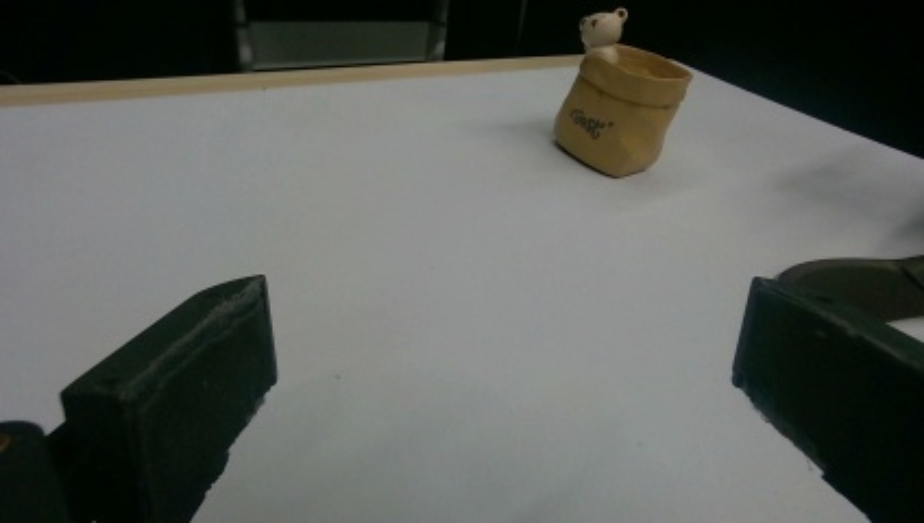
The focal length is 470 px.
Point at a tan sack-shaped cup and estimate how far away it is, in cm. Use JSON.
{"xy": [626, 92], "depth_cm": 32.2}
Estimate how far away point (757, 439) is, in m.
0.194
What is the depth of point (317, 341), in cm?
19.9
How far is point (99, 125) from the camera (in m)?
0.309
